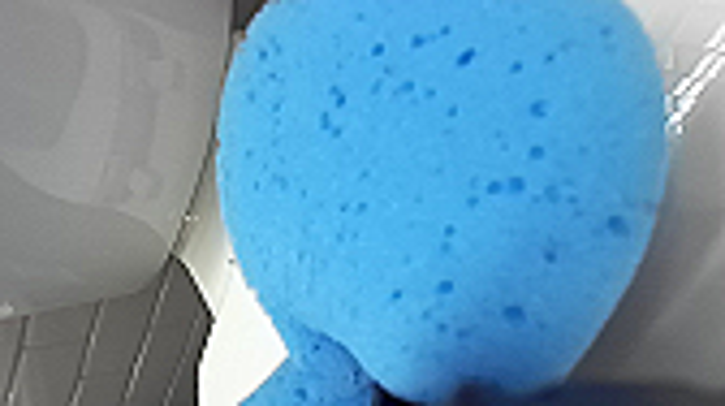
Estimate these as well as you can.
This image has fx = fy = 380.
Could you tell me how far apart pixel (x=122, y=222) and pixel (x=110, y=41) really are?
5.2 inches

Depth reading at pixel (x=213, y=274)?
12.8 inches

Could you estimate how much farther pixel (x=122, y=222) is from the camera than pixel (x=23, y=28)?
3.3 inches

Checking: how far is pixel (x=75, y=265) from pixel (x=23, y=28)?
6.7 inches

Give me the range from the camera to pixel (x=49, y=84).
8.8 inches

